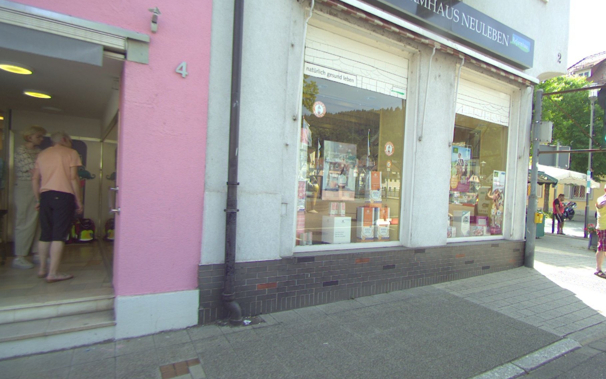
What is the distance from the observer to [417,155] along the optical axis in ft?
16.5

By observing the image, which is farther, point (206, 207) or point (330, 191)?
point (330, 191)

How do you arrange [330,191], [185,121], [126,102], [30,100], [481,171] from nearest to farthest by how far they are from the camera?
[126,102]
[185,121]
[330,191]
[30,100]
[481,171]

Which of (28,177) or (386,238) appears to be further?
(386,238)

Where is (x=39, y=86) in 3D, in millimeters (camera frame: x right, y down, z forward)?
(-3335, -1248, 4260)

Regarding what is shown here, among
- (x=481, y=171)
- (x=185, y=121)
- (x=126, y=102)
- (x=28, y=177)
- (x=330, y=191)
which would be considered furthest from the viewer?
(x=481, y=171)

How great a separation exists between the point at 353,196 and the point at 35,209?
4.16 m

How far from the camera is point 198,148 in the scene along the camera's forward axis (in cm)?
342

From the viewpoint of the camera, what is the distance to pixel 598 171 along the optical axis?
2216 cm

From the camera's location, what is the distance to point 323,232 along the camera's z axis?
4843 millimetres

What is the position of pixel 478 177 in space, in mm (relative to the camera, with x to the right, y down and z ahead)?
(3767, -258, 6933)

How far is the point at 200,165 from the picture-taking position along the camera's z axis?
11.3 ft

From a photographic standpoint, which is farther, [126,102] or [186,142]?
[186,142]

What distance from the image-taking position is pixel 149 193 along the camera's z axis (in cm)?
322

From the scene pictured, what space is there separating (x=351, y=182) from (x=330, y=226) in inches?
44.6

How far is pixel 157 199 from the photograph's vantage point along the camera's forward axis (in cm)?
324

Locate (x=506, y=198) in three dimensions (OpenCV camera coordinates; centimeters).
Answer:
(411, 17, 650)

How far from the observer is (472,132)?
7.29 meters

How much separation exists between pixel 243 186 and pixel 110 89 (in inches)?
68.5

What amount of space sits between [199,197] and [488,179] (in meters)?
5.94

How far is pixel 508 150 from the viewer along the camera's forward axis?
6.48m

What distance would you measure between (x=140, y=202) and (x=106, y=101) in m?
1.74

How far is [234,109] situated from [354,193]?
278 cm
